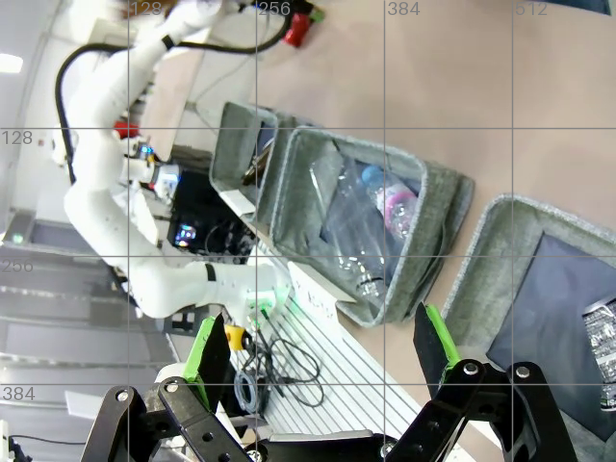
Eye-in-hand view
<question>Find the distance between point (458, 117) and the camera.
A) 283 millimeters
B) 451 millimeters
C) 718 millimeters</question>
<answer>B</answer>
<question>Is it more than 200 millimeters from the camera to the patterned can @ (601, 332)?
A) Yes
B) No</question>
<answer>A</answer>
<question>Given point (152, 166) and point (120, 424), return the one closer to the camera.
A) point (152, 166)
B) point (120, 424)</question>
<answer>B</answer>
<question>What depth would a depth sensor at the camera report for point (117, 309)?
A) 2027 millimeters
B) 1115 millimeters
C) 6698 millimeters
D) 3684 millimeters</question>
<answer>D</answer>
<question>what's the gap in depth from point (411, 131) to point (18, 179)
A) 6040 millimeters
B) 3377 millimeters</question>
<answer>B</answer>
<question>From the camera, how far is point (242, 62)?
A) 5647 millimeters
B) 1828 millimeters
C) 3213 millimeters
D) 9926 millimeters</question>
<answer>B</answer>
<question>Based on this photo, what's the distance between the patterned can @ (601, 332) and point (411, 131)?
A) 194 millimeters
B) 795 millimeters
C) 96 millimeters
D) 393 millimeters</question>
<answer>D</answer>
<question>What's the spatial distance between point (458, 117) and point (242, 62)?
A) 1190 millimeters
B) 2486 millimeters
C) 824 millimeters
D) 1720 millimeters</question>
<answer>D</answer>
